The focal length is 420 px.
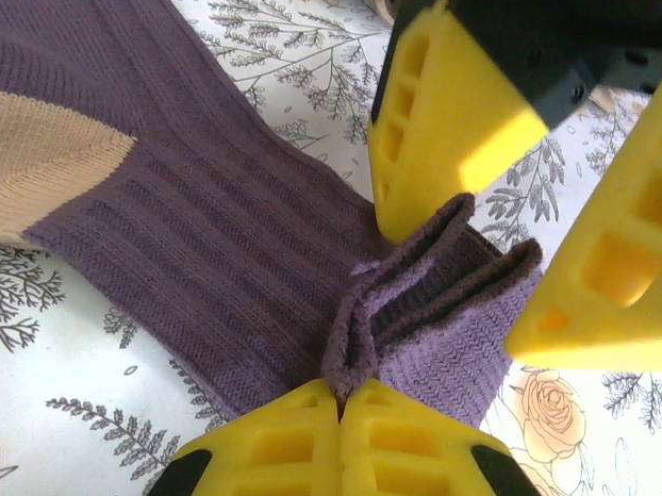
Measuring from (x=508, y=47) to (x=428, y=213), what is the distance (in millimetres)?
50

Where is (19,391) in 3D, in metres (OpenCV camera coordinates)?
(-0.074, 0.034, 0.097)

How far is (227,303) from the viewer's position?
0.109 m

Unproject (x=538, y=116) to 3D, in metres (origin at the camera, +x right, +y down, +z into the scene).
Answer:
(0.064, -0.040, 0.126)

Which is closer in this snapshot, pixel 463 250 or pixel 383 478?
pixel 383 478

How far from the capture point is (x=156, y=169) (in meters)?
0.125

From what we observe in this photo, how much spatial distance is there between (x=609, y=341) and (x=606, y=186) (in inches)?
1.02

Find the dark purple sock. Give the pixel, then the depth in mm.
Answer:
(202, 208), 124 mm

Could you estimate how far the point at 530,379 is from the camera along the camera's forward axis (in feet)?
0.478

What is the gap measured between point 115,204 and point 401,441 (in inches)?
3.73

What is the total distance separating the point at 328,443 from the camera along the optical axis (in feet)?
0.215

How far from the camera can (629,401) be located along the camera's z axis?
15.5 cm

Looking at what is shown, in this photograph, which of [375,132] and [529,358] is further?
[375,132]

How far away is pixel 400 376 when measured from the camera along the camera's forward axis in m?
0.094

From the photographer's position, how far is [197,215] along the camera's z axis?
0.122 m

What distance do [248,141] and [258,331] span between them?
7.0 cm

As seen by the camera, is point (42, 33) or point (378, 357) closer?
point (378, 357)

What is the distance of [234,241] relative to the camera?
12.1cm
